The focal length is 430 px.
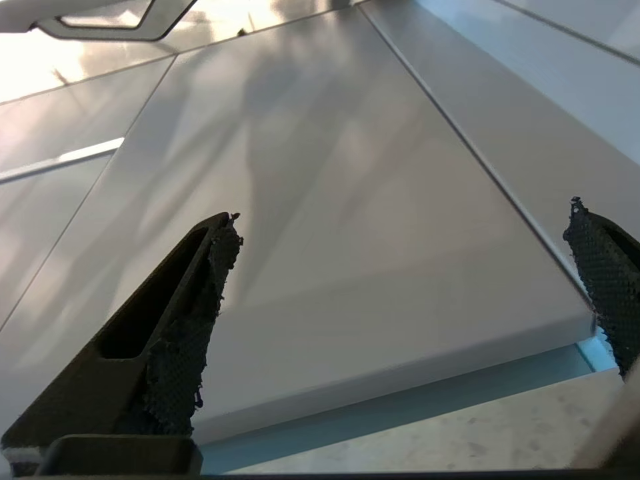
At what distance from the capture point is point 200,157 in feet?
1.385

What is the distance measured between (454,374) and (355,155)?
203 millimetres

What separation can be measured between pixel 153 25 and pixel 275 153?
0.442 m

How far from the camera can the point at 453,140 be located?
12.92 inches

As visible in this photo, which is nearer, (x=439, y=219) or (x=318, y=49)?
(x=439, y=219)

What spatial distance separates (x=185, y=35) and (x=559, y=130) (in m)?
0.666

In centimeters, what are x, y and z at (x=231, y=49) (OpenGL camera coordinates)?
(-14.0, 30.2, -69.9)

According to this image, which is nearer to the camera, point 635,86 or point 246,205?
point 635,86

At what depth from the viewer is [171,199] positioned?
1.224 ft

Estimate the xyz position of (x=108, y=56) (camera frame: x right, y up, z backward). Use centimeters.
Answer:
(-35.6, 31.1, -76.4)

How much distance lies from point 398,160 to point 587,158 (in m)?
0.130

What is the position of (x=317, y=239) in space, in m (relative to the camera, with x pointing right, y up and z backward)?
(-0.002, 0.001, -0.280)

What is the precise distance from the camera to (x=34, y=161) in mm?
531

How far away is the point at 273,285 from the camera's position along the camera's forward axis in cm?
25.9

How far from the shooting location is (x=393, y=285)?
0.763 ft

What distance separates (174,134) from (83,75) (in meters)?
0.415

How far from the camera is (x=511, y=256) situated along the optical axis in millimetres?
225

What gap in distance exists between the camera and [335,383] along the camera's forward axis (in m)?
0.199

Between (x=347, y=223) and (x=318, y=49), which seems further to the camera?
(x=318, y=49)

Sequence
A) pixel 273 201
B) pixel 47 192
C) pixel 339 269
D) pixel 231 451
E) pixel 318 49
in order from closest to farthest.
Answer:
pixel 231 451 → pixel 339 269 → pixel 273 201 → pixel 47 192 → pixel 318 49

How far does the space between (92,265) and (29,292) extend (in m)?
0.046

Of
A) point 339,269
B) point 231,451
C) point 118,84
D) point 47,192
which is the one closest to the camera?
point 231,451

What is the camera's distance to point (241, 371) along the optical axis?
218 millimetres
